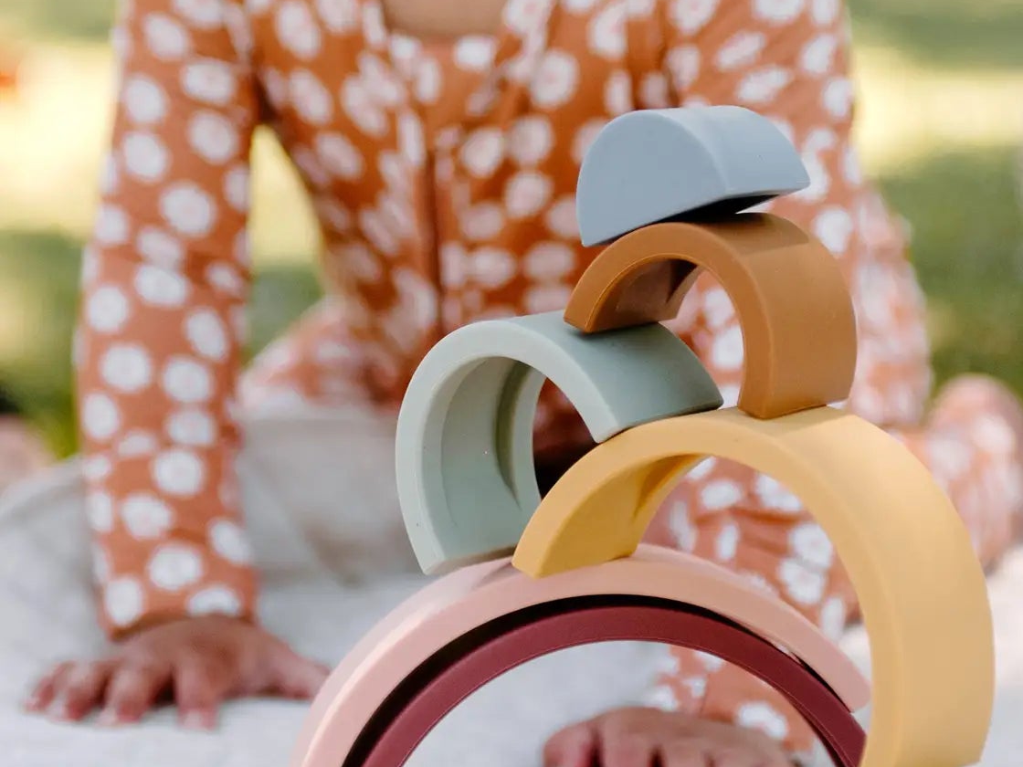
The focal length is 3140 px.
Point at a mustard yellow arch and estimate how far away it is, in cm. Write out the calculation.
Position in the image: (864, 537)
Opposite edges: (612, 438), (991, 663)
Apparent size = sqrt((991 - 612)^2 + (663 - 438)^2) = 441 px
Actual size: about 9.6 cm
Depth = focal length * actual size / apparent size = 3140 * 9.6 / 441 = 68.4 cm
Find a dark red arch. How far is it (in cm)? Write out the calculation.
Position in the image: (564, 635)
Opposite edges: (363, 734), (842, 703)
Apparent size = sqrt((842 - 363)^2 + (734 - 703)^2) = 480 px
Actual size: about 11.4 cm
Depth = focal length * actual size / apparent size = 3140 * 11.4 / 480 = 74.6 cm
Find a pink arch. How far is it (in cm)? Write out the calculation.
Position in the image: (480, 609)
Opposite edges: (299, 736), (744, 582)
Apparent size = sqrt((744 - 299)^2 + (736 - 582)^2) = 471 px
Actual size: about 11.1 cm
Depth = focal length * actual size / apparent size = 3140 * 11.1 / 471 = 74.0 cm
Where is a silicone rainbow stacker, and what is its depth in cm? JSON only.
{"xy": [693, 600], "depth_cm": 74.9}
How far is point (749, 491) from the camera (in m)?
0.90
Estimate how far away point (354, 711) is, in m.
0.74
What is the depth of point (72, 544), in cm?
98.9
